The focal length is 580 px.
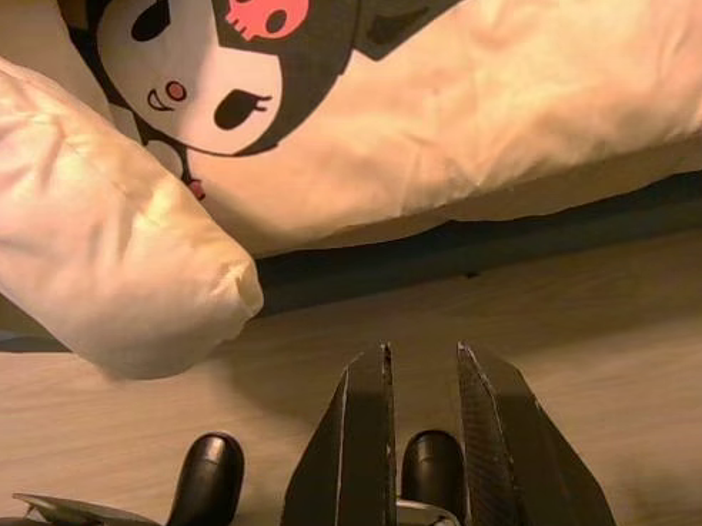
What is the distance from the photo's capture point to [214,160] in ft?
0.962

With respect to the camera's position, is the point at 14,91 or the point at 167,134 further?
the point at 167,134

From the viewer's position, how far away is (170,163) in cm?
29.6

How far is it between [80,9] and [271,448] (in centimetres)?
52.7

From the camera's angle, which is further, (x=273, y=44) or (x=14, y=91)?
(x=273, y=44)

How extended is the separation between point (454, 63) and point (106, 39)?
0.581 ft

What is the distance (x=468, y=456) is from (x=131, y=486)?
2.366ft

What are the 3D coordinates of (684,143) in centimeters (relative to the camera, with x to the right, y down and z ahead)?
(16.1, -5.8, 27.3)

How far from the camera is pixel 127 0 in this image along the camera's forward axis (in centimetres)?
30.9

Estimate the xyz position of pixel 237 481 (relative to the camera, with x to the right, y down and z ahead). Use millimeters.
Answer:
(-134, 264, 693)

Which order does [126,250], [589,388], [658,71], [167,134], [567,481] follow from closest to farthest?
1. [567,481]
2. [126,250]
3. [658,71]
4. [167,134]
5. [589,388]

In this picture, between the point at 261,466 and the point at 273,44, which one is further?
the point at 261,466

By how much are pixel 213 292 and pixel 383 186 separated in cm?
13.3

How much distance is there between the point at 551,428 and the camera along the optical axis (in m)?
0.080

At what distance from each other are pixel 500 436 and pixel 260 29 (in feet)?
0.868

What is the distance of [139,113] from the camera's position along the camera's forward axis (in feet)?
0.976

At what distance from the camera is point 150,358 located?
20.1 cm

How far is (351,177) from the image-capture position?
0.288 metres

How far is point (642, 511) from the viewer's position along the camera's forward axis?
25.44 inches

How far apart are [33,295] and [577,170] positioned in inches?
9.57

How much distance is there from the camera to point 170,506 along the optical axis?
70.1 centimetres

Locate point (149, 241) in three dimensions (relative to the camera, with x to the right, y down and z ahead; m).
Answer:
(-0.060, -0.006, 0.178)

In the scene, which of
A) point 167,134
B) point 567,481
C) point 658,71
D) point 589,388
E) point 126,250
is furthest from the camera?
point 589,388
